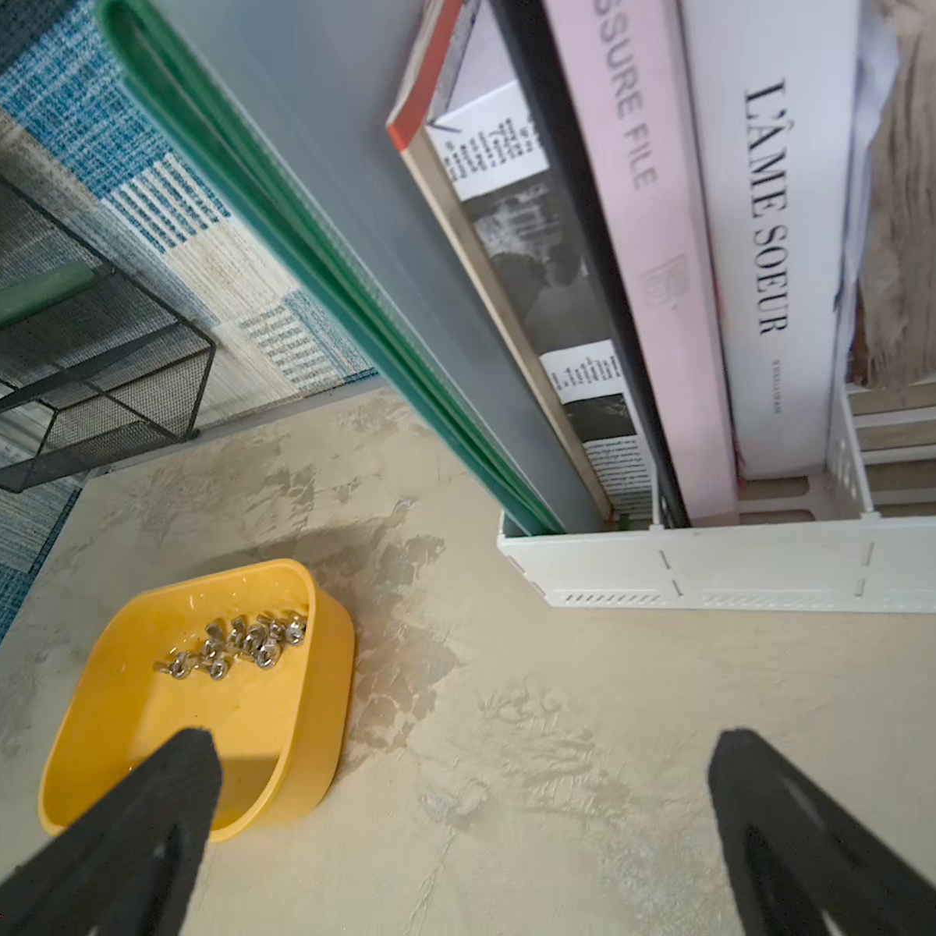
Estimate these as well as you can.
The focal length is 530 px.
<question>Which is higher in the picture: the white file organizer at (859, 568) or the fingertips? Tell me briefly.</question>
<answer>The white file organizer at (859, 568) is higher in the picture.</answer>
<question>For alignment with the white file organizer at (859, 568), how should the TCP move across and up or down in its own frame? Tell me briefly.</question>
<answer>Go 17.4 centimetres to the right and 5.4 centimetres down.</answer>
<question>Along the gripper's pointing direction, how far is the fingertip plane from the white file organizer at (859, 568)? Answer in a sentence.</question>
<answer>The along-axis distance from the fingertips to the white file organizer at (859, 568) works out to 12.7 centimetres.</answer>
